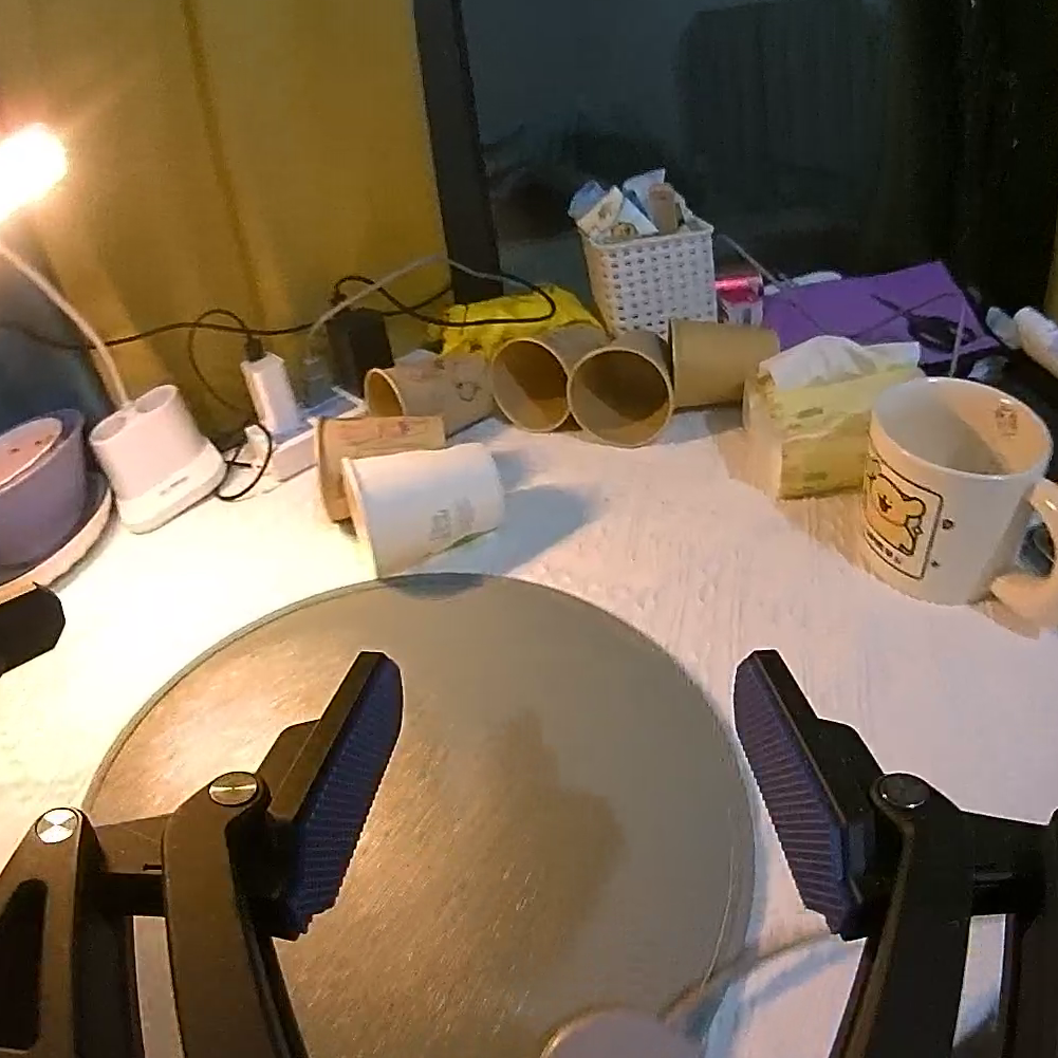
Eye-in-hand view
The white cup @ (954, 482) gets reached by a sideways scan starting at the image centre if the scan goes which way, right or left?
Answer: Right.
A card covers exactly one half of the image, left or right. Which half must it be if the white cup @ (954, 482) is hidden?
Answer: Right.
